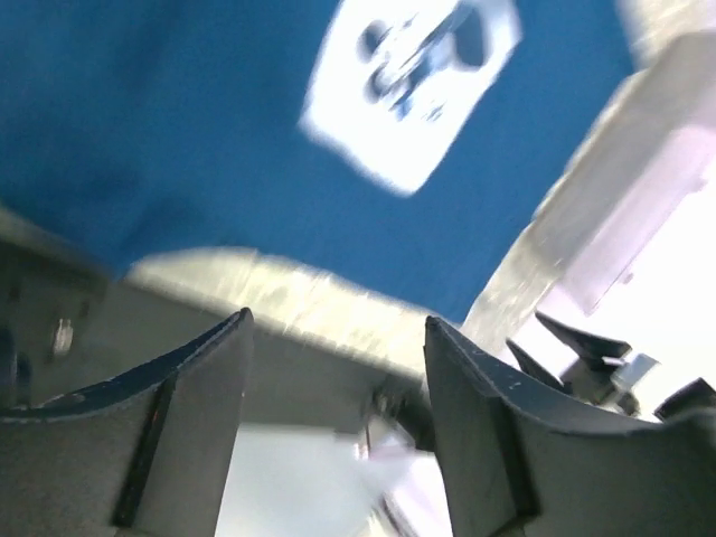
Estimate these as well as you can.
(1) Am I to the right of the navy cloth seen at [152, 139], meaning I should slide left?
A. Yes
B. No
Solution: A
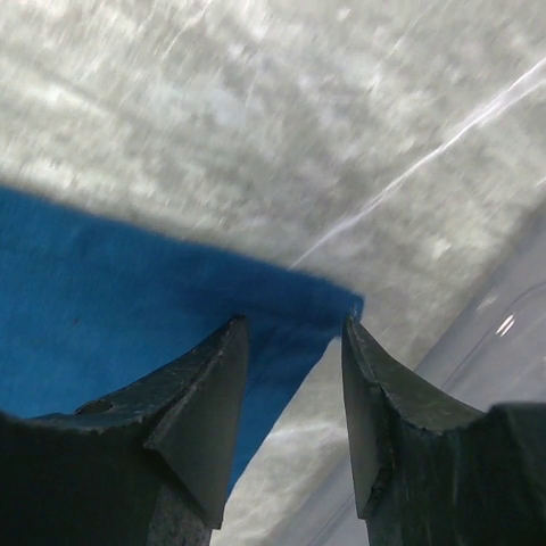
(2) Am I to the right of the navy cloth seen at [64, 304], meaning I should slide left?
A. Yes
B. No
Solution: A
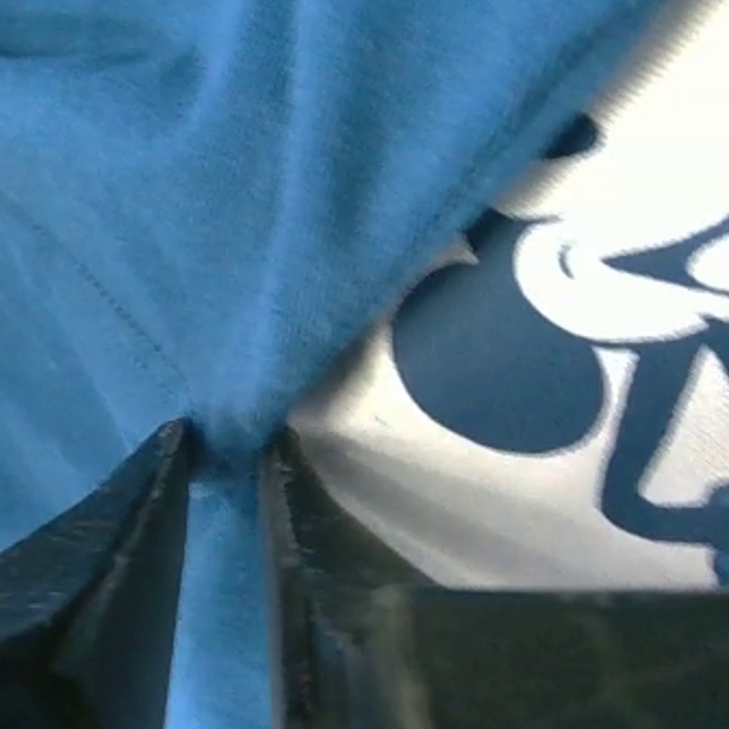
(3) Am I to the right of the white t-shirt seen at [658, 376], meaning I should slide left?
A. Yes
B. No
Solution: B
